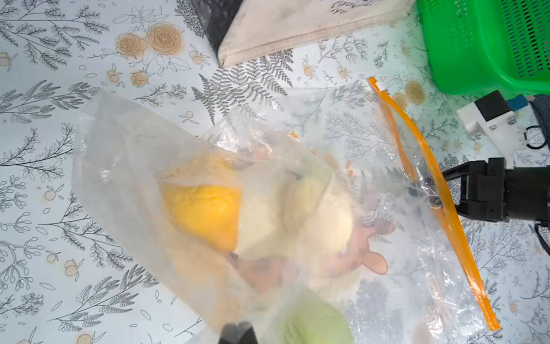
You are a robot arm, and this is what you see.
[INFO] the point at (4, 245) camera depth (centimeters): 22
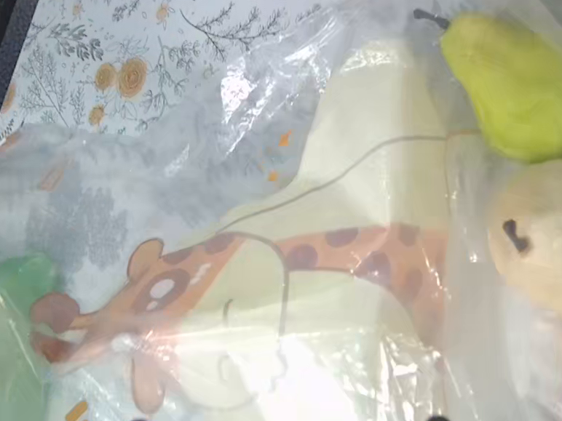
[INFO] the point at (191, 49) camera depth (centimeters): 44
